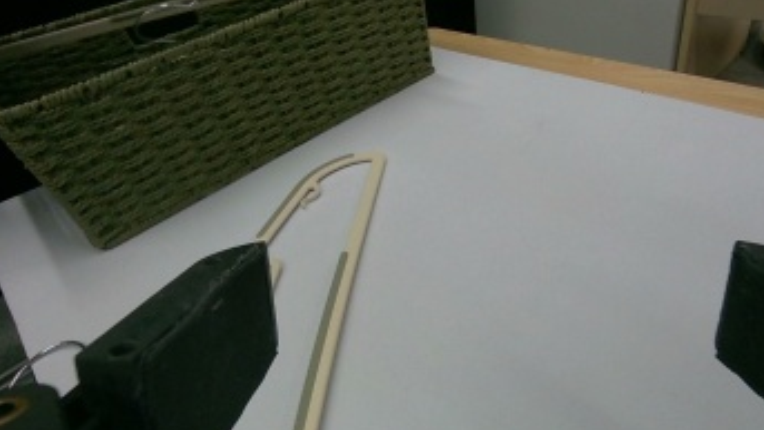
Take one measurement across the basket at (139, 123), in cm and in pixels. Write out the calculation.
True span ≈ 36.7 cm
Opposite edges: (25, 163), (429, 51)
Span in pixels = √((429 − 25)² + (163 − 51)²) = 419 px
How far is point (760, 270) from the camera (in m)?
0.081
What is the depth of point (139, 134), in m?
0.369
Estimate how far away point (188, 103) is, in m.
0.385
